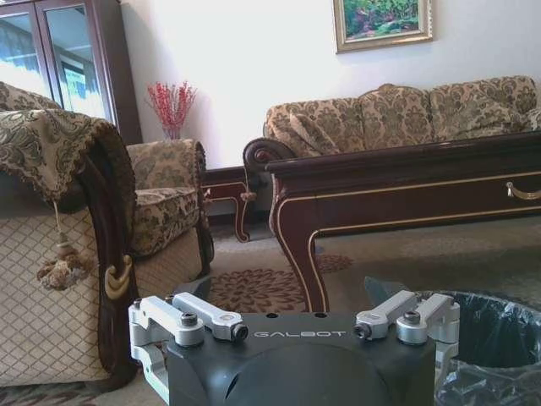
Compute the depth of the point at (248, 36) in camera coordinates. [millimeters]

about 2838 mm

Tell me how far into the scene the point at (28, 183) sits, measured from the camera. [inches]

about 23.2 in

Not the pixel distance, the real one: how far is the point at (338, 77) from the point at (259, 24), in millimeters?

about 803 mm

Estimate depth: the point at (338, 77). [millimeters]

about 2842 mm

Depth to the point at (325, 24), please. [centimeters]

about 278.9 cm

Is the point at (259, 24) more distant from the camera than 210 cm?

yes

